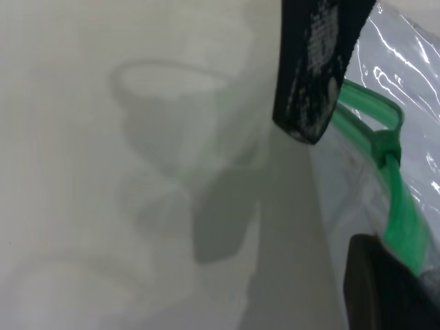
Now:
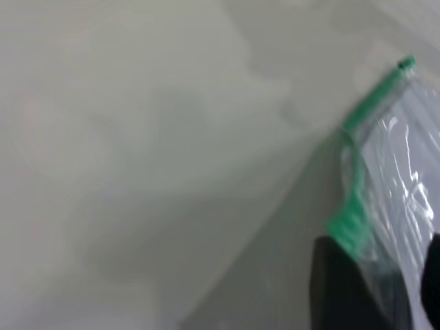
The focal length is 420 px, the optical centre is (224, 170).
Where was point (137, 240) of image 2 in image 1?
[81, 283]
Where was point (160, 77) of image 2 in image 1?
[58, 103]
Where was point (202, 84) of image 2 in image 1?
[105, 92]
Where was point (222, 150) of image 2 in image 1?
[146, 153]
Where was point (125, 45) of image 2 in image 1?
[12, 83]
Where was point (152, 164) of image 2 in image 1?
[75, 199]
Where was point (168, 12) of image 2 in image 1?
[48, 27]
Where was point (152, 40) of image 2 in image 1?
[38, 66]
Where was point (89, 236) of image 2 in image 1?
[30, 299]
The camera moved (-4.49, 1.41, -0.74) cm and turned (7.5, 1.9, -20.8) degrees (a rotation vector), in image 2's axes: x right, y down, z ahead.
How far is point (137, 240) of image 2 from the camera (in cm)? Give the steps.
Match in image 1: (81, 283)
Lens distortion: small
Corrected for the turn = (81, 283) rotated by (-7.5, -1.9, 20.8) degrees = (17, 280)
Shift in x = 17 - 137 = -120 px
Pixels from centre = 17 - 224 = -207 px
Depth = (focal length * move right - pixels from centre * move ahead) / shift = (420 * (-4.49) - (-207) * (-0.74)) / (-120) = (-1885.8 - 153.18) / (-120) = -2038.98 / (-120) = 17.0 cm
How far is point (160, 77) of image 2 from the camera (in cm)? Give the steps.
Match in image 1: (58, 103)
Lens distortion: small
Corrected for the turn = (58, 103) rotated by (-7.5, -1.9, 20.8) degrees = (70, 101)
Shift in x = 70 - 160 = -90 px
Pixels from centre = 70 - 224 = -154 px
Depth = (focal length * move right - pixels from centre * move ahead) / shift = (420 * (-4.49) - (-154) * (-0.74)) / (-90) = (-1885.8 - 113.96) / (-90) = -1999.76 / (-90) = 22.2 cm
